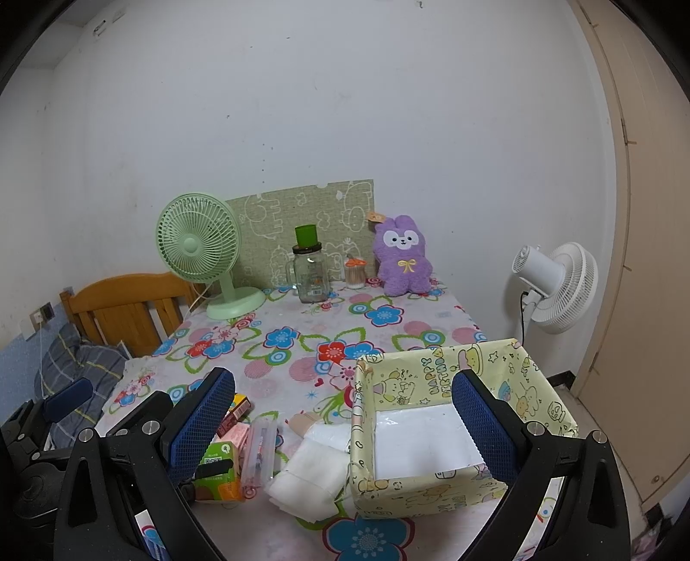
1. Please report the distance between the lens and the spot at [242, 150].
Roughly 0.634 m from the viewpoint.
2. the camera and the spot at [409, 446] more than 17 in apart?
No
